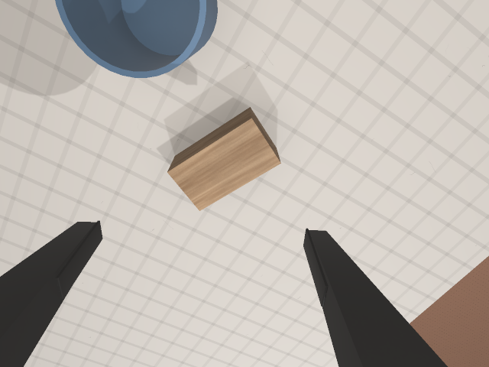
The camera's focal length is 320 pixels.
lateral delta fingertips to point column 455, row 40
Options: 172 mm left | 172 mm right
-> 172 mm right
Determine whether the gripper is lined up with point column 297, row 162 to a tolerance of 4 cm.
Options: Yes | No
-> No
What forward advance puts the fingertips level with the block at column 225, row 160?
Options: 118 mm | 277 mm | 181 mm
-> 118 mm
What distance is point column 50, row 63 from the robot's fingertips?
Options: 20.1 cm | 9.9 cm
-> 20.1 cm
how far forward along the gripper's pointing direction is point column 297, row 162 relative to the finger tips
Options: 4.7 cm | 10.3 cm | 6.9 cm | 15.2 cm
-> 15.2 cm
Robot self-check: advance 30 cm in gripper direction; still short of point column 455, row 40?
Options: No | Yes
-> No
